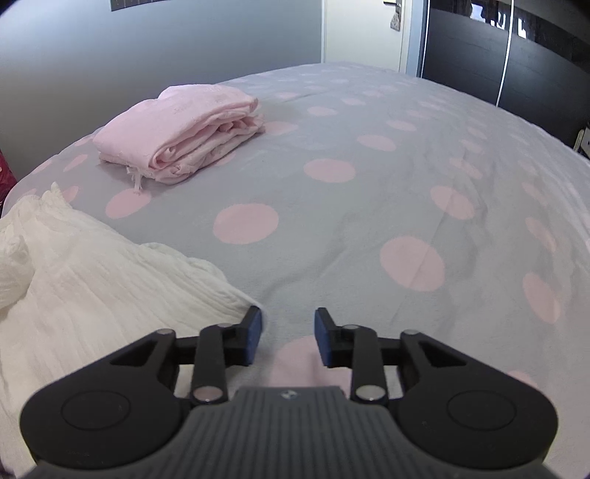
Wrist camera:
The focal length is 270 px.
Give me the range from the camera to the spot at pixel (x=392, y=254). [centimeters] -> 27.1 cm
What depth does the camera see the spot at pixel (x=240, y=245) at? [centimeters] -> 27.9 cm
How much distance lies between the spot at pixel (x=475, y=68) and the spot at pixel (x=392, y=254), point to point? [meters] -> 2.134 m
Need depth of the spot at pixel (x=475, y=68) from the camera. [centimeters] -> 137.9 cm
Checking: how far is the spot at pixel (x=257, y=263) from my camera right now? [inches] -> 10.3 in
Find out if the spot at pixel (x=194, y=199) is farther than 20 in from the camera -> no
